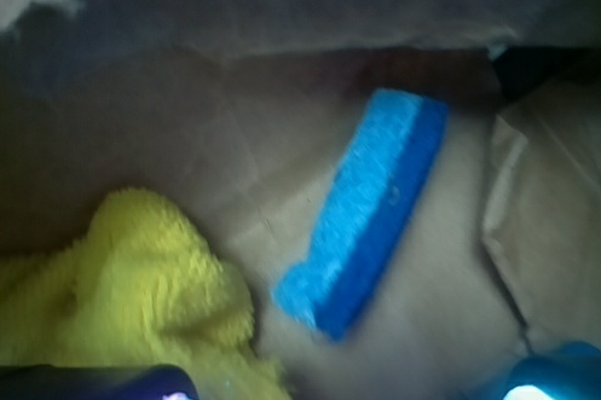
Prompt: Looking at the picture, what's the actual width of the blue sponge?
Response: 21 mm

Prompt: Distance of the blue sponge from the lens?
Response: 96 mm

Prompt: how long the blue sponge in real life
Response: 65 mm

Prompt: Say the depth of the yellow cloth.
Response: 79 mm

